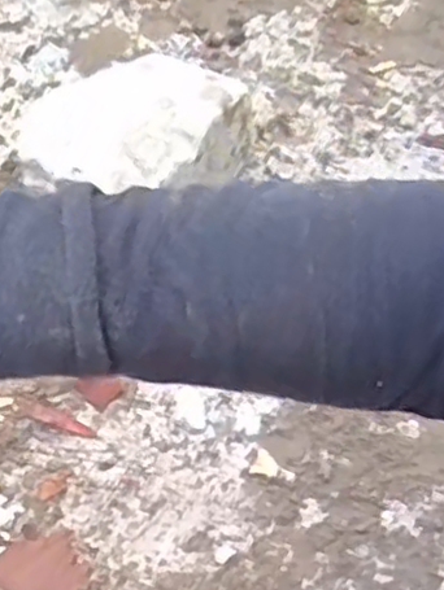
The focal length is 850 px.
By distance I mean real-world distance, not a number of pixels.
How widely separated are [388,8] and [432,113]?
0.600 feet

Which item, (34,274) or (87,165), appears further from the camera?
(87,165)

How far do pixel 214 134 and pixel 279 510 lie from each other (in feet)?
1.197

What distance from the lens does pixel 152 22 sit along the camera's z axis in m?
1.077

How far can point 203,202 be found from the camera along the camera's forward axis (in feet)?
1.015

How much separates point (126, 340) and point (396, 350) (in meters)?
0.101

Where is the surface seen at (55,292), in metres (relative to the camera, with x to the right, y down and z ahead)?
(-0.053, 0.000, 0.278)

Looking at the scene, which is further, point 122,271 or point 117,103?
point 117,103

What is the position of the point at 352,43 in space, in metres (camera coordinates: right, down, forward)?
(0.154, -0.294, 1.033)

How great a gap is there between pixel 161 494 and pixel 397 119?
49.8 centimetres

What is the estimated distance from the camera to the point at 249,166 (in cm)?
93.3

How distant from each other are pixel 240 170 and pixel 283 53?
18.9 centimetres

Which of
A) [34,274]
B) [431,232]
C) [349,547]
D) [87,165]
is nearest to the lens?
[34,274]

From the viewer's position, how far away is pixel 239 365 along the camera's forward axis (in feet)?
1.022

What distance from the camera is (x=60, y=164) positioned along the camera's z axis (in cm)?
83.3

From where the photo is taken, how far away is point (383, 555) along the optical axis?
0.696m

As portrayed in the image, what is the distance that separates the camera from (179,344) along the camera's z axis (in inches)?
11.78

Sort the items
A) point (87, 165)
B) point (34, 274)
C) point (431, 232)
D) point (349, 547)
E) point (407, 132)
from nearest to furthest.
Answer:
point (34, 274) < point (431, 232) < point (349, 547) < point (87, 165) < point (407, 132)

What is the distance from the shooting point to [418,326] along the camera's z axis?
310mm

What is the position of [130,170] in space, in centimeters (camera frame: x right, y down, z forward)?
(-8.3, -11.3, 80.7)

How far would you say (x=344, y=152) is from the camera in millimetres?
945

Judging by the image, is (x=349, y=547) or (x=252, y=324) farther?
(x=349, y=547)

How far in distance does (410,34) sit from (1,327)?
0.879m
